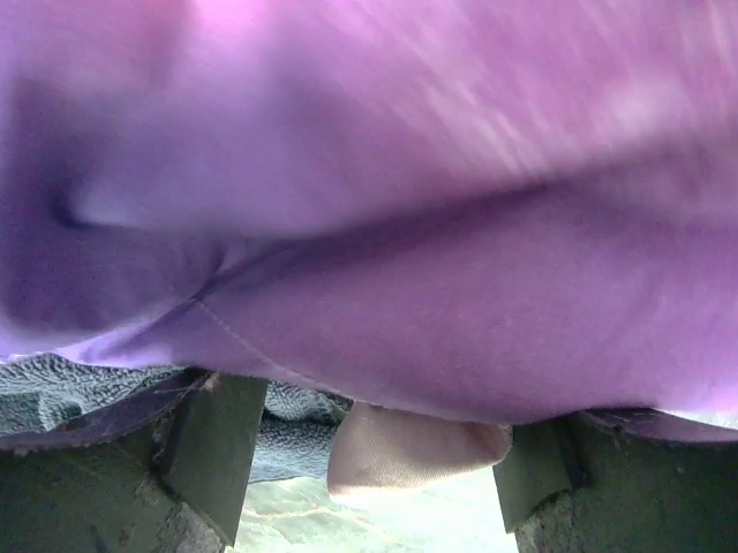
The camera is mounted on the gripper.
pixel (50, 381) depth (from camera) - 172 mm.
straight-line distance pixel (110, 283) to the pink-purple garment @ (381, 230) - 66 mm.
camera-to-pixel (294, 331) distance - 102 mm.
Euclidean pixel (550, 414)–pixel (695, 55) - 81 mm.
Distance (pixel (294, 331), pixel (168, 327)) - 34 mm.
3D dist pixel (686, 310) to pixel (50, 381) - 211 mm.
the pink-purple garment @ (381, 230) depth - 107 mm.
